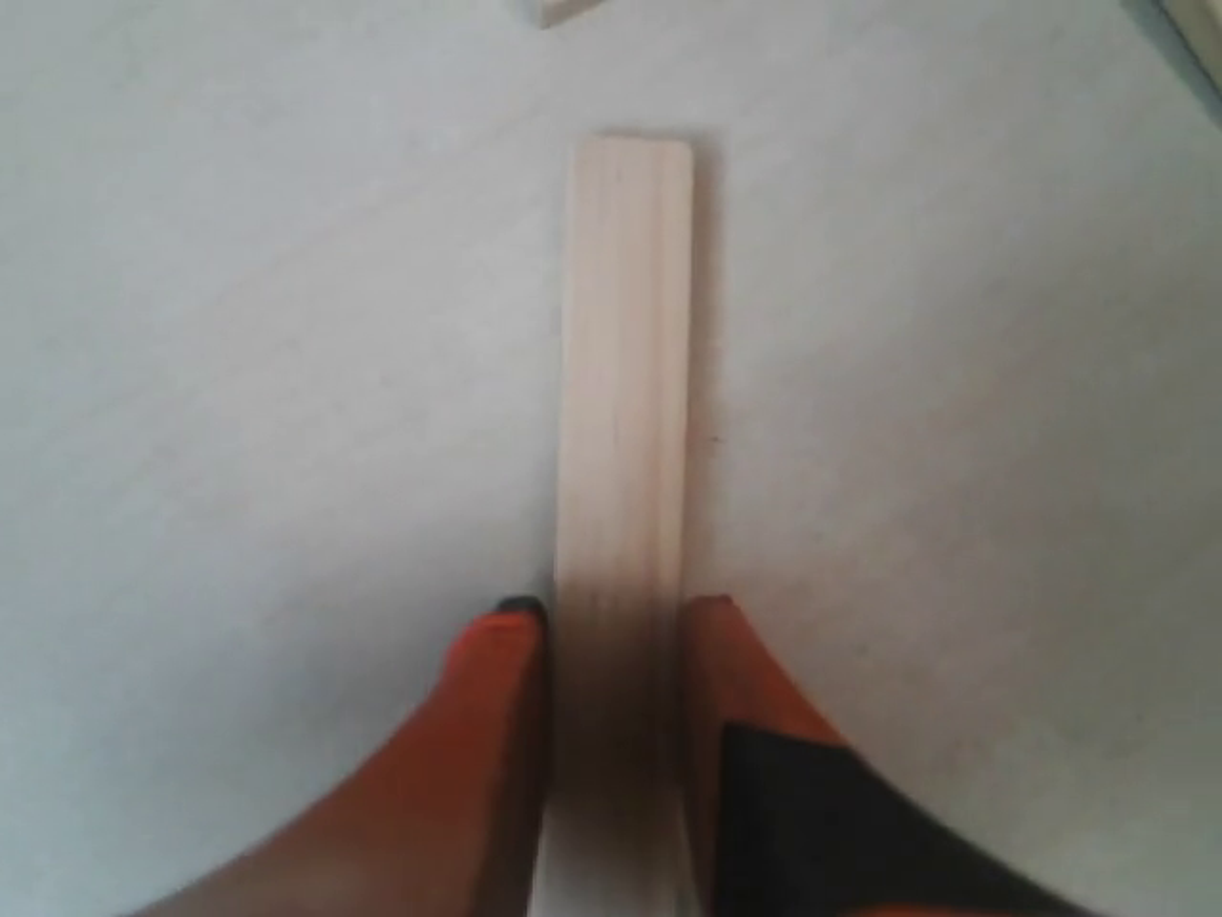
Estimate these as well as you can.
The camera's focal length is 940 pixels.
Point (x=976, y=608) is 0 millimeters above the table.
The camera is 134 millimeters above the table.
